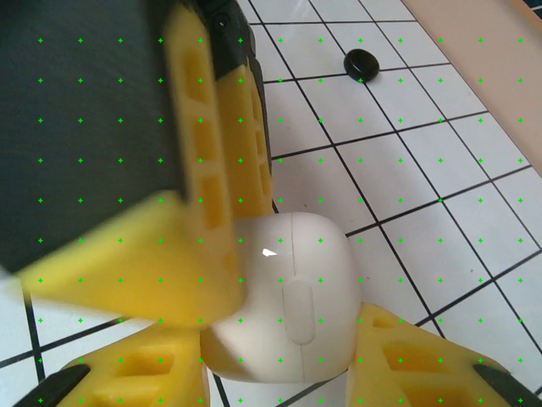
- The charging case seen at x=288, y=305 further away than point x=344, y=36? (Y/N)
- N
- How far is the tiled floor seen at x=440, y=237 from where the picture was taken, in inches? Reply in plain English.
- About 14.1in from the camera.
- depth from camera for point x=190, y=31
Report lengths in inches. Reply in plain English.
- I'd estimate 2.5in.
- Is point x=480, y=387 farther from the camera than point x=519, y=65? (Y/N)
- N
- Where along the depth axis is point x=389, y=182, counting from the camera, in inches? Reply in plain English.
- Roughly 14.6in from the viewpoint.
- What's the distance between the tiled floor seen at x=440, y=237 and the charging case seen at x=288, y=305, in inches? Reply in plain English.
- Estimated: 13.0in.
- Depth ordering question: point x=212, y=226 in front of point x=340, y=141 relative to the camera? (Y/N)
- Y
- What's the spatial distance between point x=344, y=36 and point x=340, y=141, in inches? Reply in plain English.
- ~7.9in
